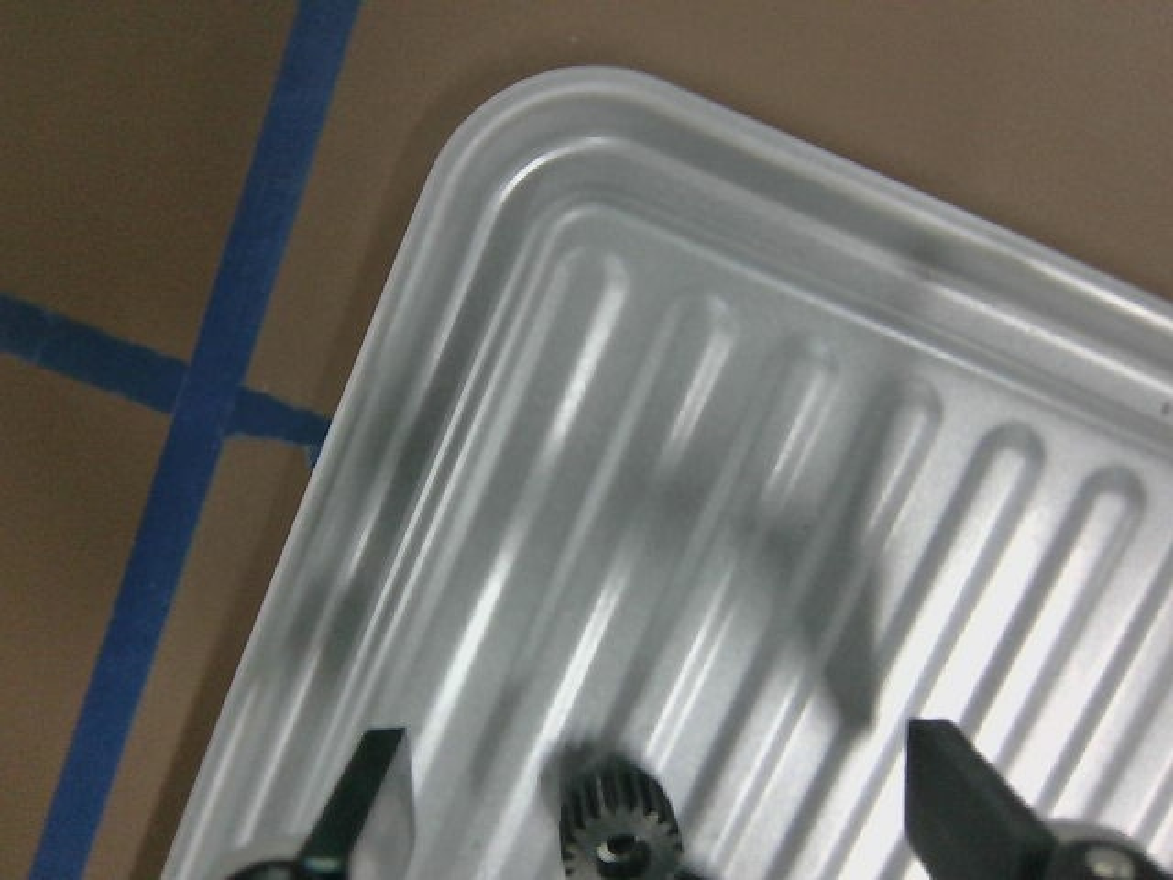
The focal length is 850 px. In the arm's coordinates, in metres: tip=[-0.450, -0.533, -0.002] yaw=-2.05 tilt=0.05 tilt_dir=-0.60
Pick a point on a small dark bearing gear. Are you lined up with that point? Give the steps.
Small dark bearing gear: pixel (613, 836)
Where the gripper would land: (652, 746)
Offset right in the picture ~ -0.007 m
Offset up in the picture ~ -0.012 m
Picture right, in the arm's axes = (cos(yaw), sin(yaw)) = (cos(-2.05), sin(-2.05)) = (-0.461, -0.887)
Picture up, in the arm's axes = (-sin(yaw), cos(yaw)) = (0.887, -0.461)
Move = offset right * picture right + offset up * picture up = -0.007 * (-0.461, -0.887) + (-0.012) * (0.887, -0.461) = (-0.007, 0.012) m
New position = tip + move = (-0.450, -0.533) + (-0.007, 0.012) = (-0.457, -0.521) m
Length of the move = sqrt((-0.007)**2 + 0.012**2) = 0.014 m
Lined up (within 0.02 m)? 0.014 < 0.02, so yes
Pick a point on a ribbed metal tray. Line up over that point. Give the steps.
Ribbed metal tray: pixel (734, 422)
Where the gripper would land: (652, 746)
Offset right in the picture ~ 0.016 m
Offset up in the picture ~ 0.061 m
Picture right, in the arm's axes = (cos(yaw), sin(yaw)) = (cos(-2.05), sin(-2.05)) = (-0.461, -0.887)
Picture up, in the arm's axes = (-sin(yaw), cos(yaw)) = (0.887, -0.461)
Move = offset right * picture right + offset up * picture up = 0.016 * (-0.461, -0.887) + 0.061 * (0.887, -0.461) = (0.047, -0.042) m
New position = tip + move = (-0.450, -0.533) + (0.047, -0.042) = (-0.403, -0.575) m
Length of the move = sqrt(0.047**2 + (-0.042)**2) = 0.063 m
Lined up before moving (within 0.02 m)? 0.063 >= 0.02, so no
